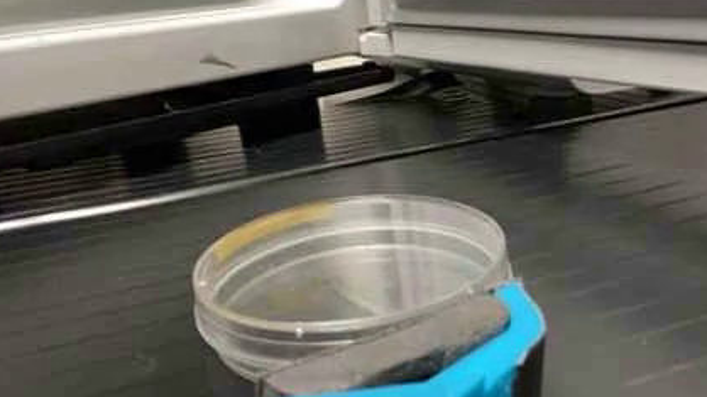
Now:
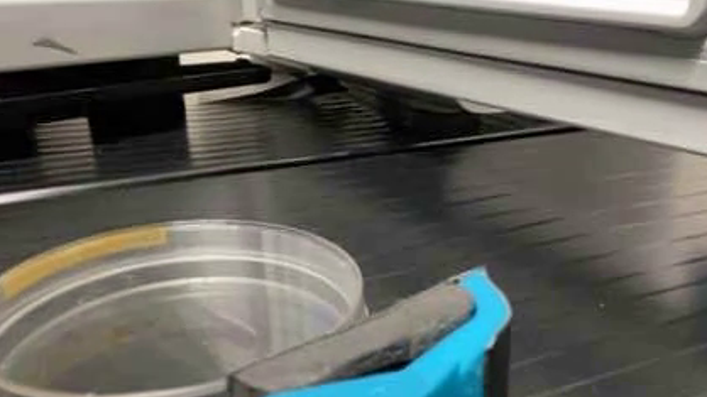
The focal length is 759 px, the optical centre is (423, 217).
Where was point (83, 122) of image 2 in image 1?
[234, 129]
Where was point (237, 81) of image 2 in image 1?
[365, 83]
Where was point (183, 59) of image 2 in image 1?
[317, 67]
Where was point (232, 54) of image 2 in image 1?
[359, 59]
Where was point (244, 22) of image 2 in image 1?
[369, 28]
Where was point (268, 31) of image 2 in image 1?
[392, 34]
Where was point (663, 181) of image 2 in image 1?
out of view
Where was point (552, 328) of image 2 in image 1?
[684, 273]
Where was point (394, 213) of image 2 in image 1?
[524, 187]
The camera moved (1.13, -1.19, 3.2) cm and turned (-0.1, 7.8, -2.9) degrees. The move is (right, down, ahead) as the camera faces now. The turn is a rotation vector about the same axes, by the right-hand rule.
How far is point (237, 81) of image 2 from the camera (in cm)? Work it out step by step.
Match in image 1: (365, 83)
Lens distortion: small
With the camera's turn undone = (365, 83) rotated by (0.1, -7.8, 2.9) degrees = (266, 74)
Disparity in x = 266 - 237 = 29 px
Pixels from centre = 266 - 423 = -157 px
Depth = (focal length × move right - pixels from centre × move ahead) / disparity = (759 × 1.13 - (-157) × 3.2) / 29 = (857.67 - (-502.4)) / 29 = 1360.07 / 29 = 46.9 cm
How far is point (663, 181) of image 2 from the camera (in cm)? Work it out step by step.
Match in image 1: out of view, so can't triangulate
Depth by eye ≈ 35.9 cm
